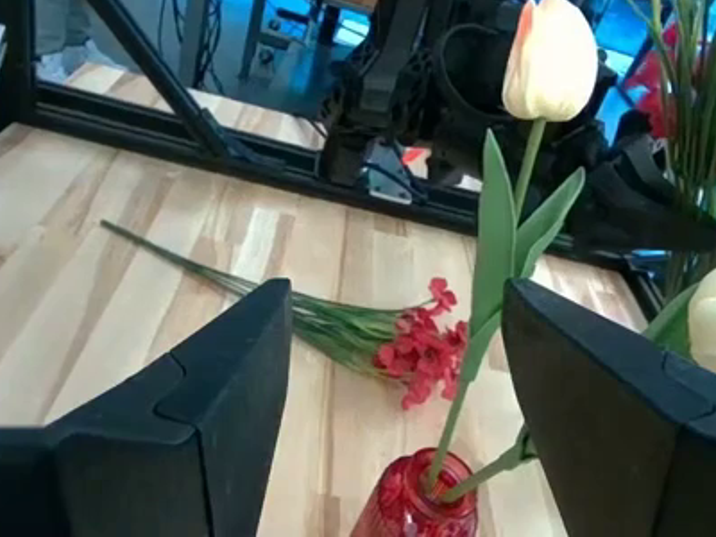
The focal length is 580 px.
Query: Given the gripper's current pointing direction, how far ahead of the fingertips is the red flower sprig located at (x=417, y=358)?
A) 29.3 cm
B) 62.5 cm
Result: A) 29.3 cm
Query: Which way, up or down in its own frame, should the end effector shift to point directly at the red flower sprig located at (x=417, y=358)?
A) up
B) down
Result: B) down
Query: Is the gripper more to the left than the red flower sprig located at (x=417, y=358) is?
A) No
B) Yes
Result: B) Yes
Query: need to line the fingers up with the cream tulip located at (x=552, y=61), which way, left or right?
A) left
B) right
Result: B) right
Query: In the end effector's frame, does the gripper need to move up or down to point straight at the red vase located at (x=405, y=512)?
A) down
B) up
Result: A) down
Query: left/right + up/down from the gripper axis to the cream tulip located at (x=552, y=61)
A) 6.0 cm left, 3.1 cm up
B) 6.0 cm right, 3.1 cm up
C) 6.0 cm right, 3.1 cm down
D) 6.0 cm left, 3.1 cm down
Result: B) 6.0 cm right, 3.1 cm up
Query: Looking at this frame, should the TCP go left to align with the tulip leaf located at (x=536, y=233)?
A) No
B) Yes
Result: A) No
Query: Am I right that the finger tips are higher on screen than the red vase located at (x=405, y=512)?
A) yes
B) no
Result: A) yes
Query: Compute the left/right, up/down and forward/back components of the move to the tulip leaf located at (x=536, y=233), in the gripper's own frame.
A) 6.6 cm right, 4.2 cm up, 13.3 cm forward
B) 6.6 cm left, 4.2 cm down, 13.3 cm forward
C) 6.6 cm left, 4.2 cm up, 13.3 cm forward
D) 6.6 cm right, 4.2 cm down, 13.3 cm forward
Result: D) 6.6 cm right, 4.2 cm down, 13.3 cm forward
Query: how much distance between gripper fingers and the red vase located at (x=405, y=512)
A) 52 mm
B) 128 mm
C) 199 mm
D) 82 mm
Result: C) 199 mm
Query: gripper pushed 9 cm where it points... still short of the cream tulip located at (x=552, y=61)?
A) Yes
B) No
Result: A) Yes
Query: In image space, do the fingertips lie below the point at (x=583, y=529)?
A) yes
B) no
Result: B) no
